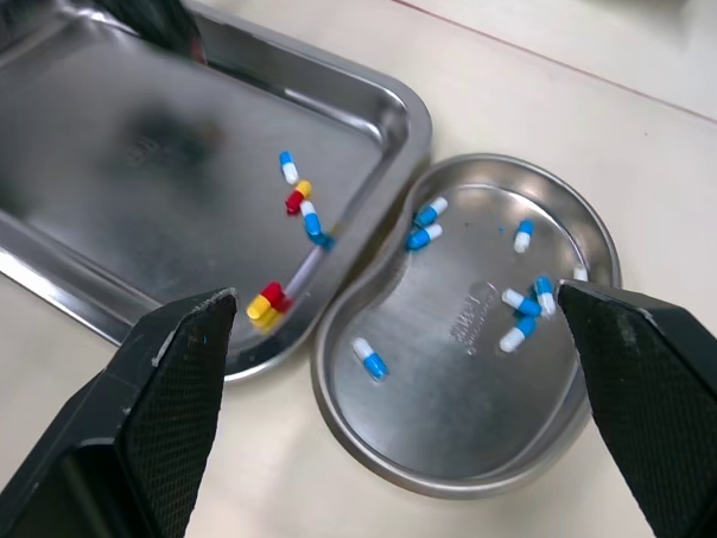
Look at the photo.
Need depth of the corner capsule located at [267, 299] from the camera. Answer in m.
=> Its depth is about 0.220 metres.
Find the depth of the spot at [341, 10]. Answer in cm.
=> 34.6 centimetres or so.
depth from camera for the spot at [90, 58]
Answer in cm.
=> Approximately 31.1 centimetres.
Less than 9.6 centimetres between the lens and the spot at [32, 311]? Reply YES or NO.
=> NO.
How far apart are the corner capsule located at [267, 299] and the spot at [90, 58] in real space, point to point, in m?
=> That's roughly 0.230 metres.
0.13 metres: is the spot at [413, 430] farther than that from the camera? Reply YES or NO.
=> YES.
